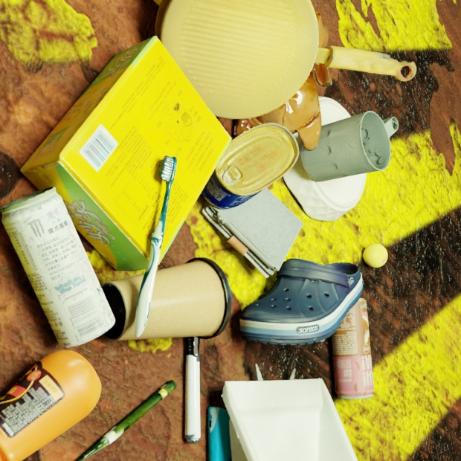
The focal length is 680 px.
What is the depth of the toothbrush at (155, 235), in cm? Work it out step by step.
Edge pixels: (170, 155), (139, 337)
True size across the view ≈ 18.5 cm
Size in pixels = √((170 − 139)² + (337 − 155)²) = 185 px
Distance = focal length × true size / size in pixels = 680 × 18.5 / 185 = 68.0 cm
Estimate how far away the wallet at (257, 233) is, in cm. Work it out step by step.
Edge pixels: (204, 200), (277, 271)
True size across the view ≈ 13.4 cm
Size in pixels = √((277 − 204)² + (271 − 200)²) = 102 px
Distance = focal length × true size / size in pixels = 680 × 13.4 / 102 = 89.3 cm
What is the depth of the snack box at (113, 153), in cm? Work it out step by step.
Edge pixels: (196, 90), (77, 231)
True size across the view ≈ 20.0 cm
Size in pixels = √((196 − 77)² + (231 − 90)²) = 185 px
Distance = focal length × true size / size in pixels = 680 × 20.0 / 185 = 73.5 cm
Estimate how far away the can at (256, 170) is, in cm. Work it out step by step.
Edge pixels: (203, 195), (292, 134)
True size across the view ≈ 13.8 cm
Size in pixels = √((292 − 203)² + (195 − 134)²) = 108 px
Distance = focal length × true size / size in pixels = 680 × 13.8 / 108 = 86.9 cm
